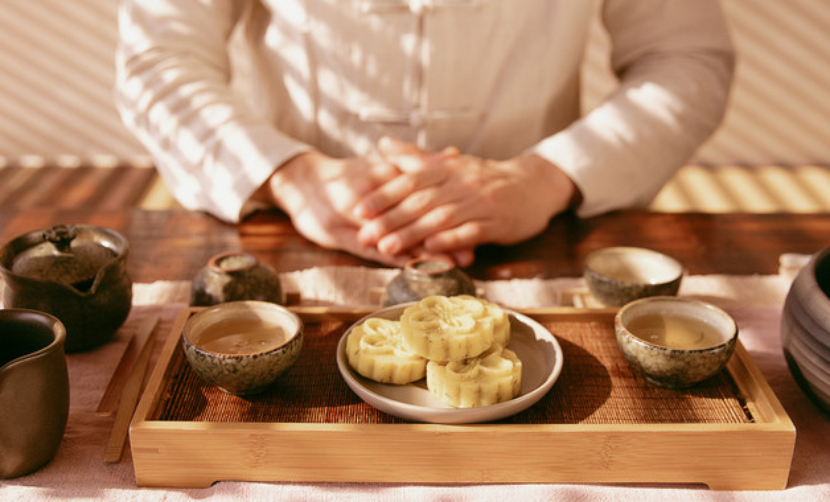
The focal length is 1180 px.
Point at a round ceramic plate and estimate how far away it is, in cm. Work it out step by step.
Pixel: (440, 412)
Endpoints: (353, 389), (559, 365)
Span in the image = √((559 - 353)² + (389 - 365)²) = 207 px
True span ≈ 12.4 cm
Depth = focal length · true span / span in the image = 1180 · 12.4 / 207 = 70.7 cm
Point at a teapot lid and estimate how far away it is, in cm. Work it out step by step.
Pixel: (64, 256)
Endpoints: (12, 260), (115, 252)
Span in the image = √((115 - 12)² + (260 - 252)²) = 103 px
True span ≈ 6.7 cm
Depth = focal length · true span / span in the image = 1180 · 6.7 / 103 = 76.8 cm
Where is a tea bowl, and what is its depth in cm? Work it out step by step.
Pixel: (242, 344)
Endpoints: (184, 349), (303, 337)
Span in the image = √((303 - 184)² + (349 - 337)²) = 120 px
True span ≈ 7.3 cm
Depth = focal length · true span / span in the image = 1180 · 7.3 / 120 = 71.8 cm
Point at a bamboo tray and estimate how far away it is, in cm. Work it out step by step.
Pixel: (505, 449)
Endpoints: (135, 423), (791, 423)
Span in the image = 791 - 135 = 656 px
True span ≈ 37.3 cm
Depth = focal length · true span / span in the image = 1180 · 37.3 / 656 = 67.1 cm
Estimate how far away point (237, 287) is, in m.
0.795
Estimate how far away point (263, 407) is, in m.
0.699
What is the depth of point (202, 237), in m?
0.975
